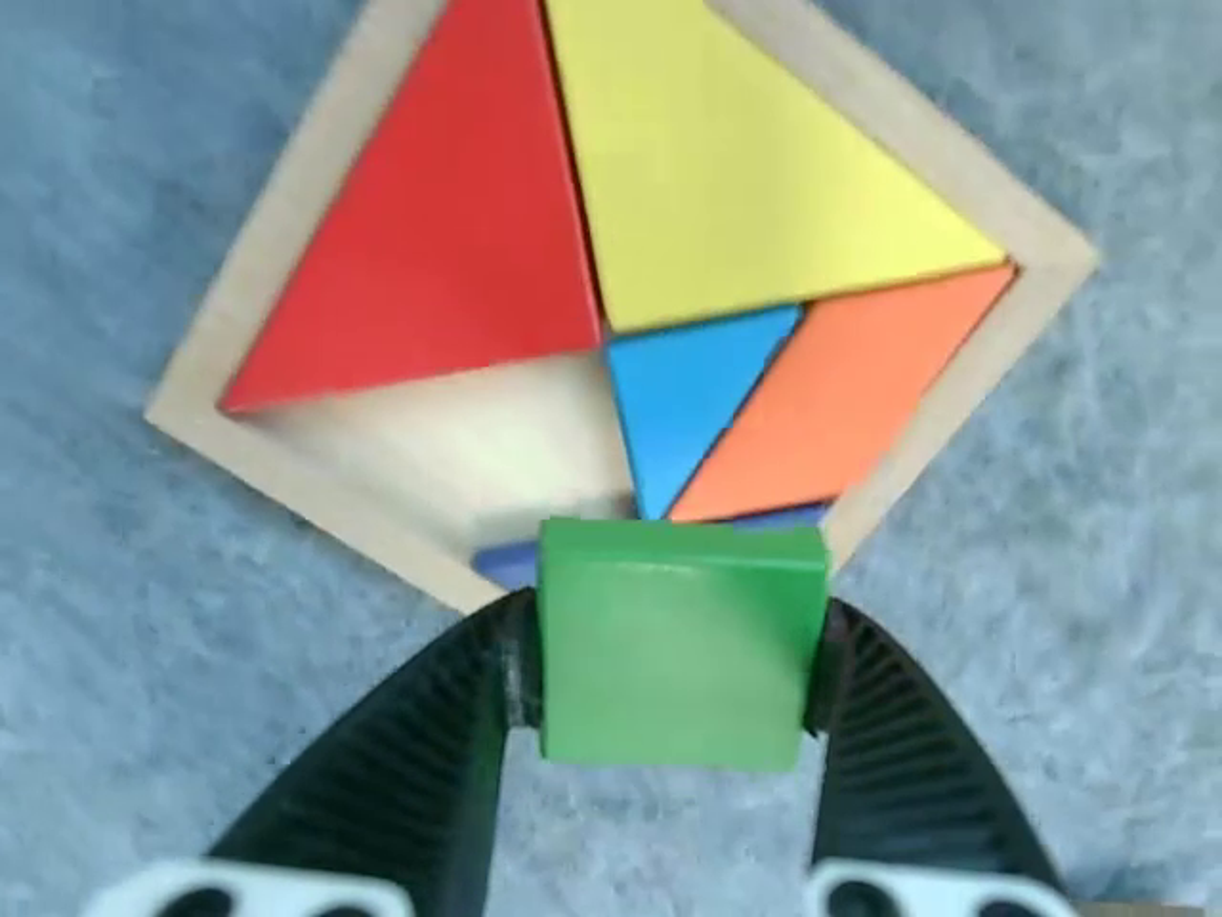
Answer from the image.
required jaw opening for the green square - 35 mm.
